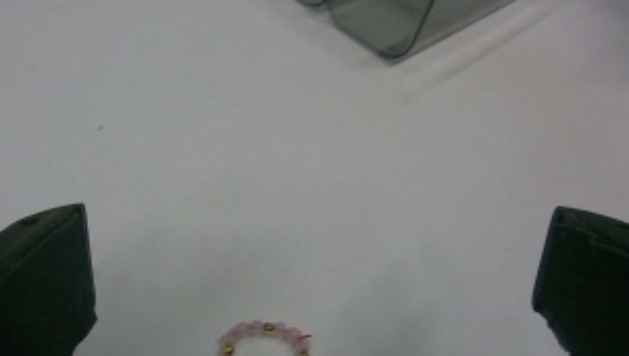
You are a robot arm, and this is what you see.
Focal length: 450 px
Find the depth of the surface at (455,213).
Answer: ~19.5 centimeters.
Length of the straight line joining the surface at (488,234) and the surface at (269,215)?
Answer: ~9.1 centimeters.
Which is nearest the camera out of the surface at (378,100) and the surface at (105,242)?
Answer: The surface at (105,242).
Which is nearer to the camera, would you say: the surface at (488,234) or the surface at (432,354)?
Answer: The surface at (432,354).
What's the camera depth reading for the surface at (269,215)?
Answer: ~16.9 centimeters.
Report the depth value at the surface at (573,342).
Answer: ~8.0 centimeters.
